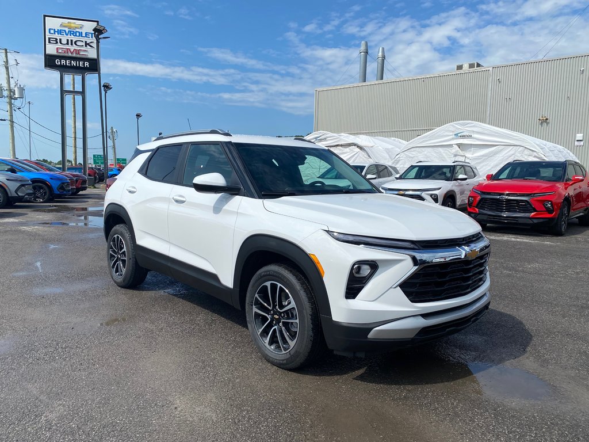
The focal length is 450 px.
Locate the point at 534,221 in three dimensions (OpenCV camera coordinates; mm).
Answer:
(5236, 19, 9844)

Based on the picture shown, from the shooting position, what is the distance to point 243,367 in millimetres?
3432

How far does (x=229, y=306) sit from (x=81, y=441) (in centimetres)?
248

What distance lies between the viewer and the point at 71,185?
18609mm

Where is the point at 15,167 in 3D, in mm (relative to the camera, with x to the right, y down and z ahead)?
(-10269, -1957, 16562)

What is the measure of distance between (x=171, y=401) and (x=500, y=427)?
204 centimetres

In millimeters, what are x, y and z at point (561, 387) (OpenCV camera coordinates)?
(1892, 1175, 3189)

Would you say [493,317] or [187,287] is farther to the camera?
[187,287]

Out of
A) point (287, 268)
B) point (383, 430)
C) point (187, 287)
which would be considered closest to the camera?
point (383, 430)

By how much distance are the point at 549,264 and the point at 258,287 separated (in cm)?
579

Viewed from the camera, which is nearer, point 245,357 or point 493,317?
point 245,357

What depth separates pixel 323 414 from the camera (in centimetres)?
281

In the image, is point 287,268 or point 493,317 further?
point 493,317

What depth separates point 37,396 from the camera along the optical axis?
2973 millimetres

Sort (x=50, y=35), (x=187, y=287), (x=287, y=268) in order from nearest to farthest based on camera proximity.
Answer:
(x=287, y=268) → (x=187, y=287) → (x=50, y=35)

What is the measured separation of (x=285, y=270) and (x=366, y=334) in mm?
737

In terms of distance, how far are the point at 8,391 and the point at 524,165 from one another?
11.8 meters

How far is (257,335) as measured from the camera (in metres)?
3.54

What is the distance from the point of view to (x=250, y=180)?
3771mm

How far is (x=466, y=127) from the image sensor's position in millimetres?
20359

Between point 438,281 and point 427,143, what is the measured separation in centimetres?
1923

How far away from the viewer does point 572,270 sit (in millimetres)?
6859

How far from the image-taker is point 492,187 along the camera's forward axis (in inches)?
408
